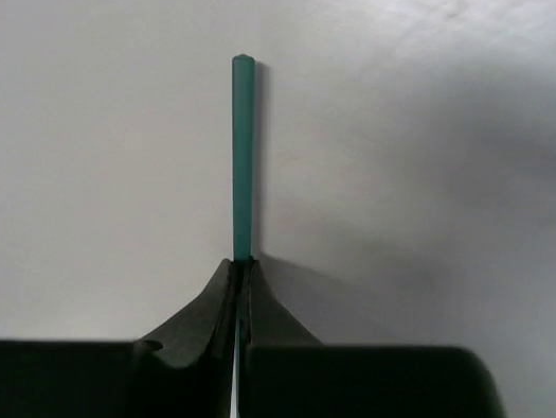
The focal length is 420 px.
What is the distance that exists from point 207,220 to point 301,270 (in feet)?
0.132

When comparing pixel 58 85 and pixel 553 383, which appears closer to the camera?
pixel 553 383

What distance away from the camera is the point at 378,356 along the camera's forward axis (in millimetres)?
33

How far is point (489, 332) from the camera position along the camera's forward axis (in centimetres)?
12.5

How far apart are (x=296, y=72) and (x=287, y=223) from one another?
49 mm

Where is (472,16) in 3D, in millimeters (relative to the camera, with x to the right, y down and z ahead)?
(49, -49, 108)

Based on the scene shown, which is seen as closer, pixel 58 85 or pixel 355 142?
pixel 355 142

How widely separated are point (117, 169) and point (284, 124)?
0.077 meters

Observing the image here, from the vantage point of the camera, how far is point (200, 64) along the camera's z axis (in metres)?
0.141

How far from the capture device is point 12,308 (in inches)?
8.92

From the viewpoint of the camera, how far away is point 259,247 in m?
0.150

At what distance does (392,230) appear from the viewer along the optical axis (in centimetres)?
12.9

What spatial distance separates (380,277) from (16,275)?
0.194 m

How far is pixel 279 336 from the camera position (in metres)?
0.079

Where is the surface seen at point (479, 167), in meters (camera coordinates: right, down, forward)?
(0.055, -0.011, 0.115)

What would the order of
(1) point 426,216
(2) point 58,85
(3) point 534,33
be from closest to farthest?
(3) point 534,33
(1) point 426,216
(2) point 58,85

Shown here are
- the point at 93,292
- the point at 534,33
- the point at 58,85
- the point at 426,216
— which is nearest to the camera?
the point at 534,33

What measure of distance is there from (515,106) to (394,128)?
30 millimetres

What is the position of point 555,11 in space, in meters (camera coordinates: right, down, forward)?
(0.065, -0.046, 0.101)

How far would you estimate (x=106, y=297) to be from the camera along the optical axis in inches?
7.51

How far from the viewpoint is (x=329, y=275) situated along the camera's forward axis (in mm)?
141

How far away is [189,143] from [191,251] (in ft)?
0.140
